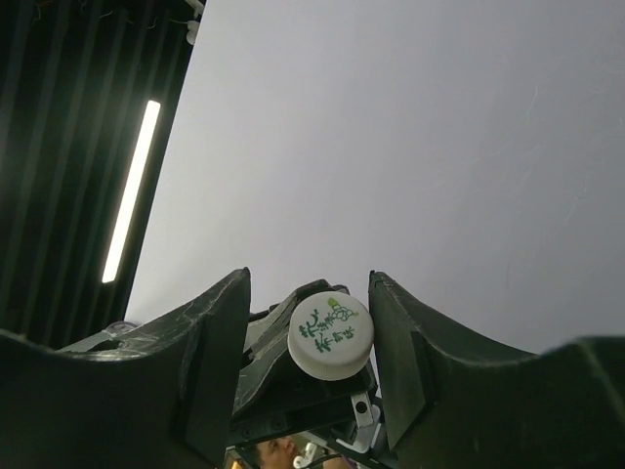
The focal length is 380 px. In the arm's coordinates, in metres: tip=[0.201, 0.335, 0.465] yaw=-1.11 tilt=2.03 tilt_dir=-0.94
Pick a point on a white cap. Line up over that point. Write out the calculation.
White cap: at (330, 329)
Spot straight below the gripper: (333, 292)
Offset right in the image ≈ -0.015 m
Offset up in the image ≈ -0.006 m
Image right, in the arm's axes = (cos(yaw), sin(yaw)) = (cos(-1.11), sin(-1.11)) = (0.445, -0.896)
Image up, in the arm's axes = (-sin(yaw), cos(yaw)) = (0.896, 0.445)
Move = offset right × image right + offset up × image up = -0.015 × (0.445, -0.896) + (-0.006) × (0.896, 0.445) = (-0.012, 0.011) m
Goal = tip + move = (0.201, 0.335) + (-0.012, 0.011) = (0.189, 0.346) m
Length of the move = √((-0.012)² + 0.011²) = 0.016 m
Lined up already (within 0.02 m)? 0.016 < 0.02, so yes
